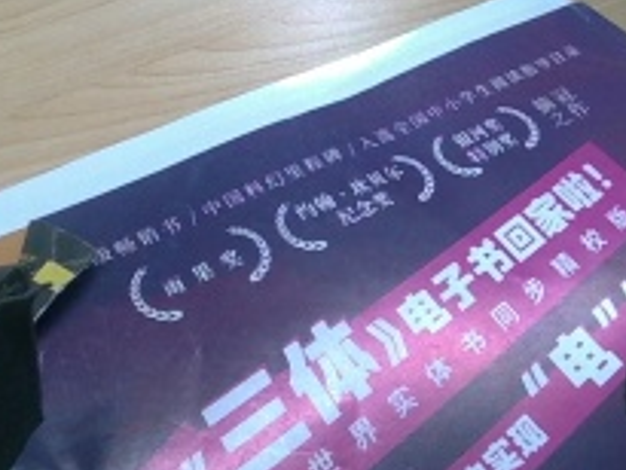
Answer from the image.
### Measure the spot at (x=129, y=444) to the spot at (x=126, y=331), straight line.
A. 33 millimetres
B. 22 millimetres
B

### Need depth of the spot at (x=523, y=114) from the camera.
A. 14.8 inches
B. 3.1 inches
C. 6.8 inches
C

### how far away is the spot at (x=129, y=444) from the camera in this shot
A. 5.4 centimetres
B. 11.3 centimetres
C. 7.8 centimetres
B

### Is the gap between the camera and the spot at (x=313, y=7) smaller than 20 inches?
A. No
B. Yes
B

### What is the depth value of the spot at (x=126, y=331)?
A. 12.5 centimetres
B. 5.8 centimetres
A

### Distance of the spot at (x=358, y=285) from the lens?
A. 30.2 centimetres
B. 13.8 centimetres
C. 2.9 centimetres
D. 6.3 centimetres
B

